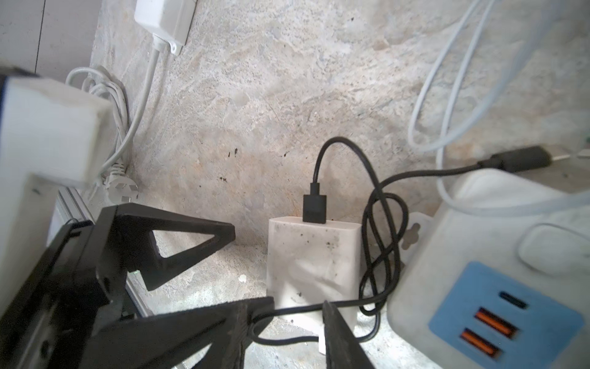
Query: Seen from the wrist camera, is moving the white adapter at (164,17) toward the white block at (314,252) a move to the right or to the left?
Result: Right
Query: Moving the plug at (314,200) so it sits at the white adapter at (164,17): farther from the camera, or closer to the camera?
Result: Farther
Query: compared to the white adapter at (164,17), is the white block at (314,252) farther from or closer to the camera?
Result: Closer
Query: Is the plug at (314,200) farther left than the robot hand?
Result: No
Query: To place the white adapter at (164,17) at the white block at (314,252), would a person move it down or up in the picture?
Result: Down
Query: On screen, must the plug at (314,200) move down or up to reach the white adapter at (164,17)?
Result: Up
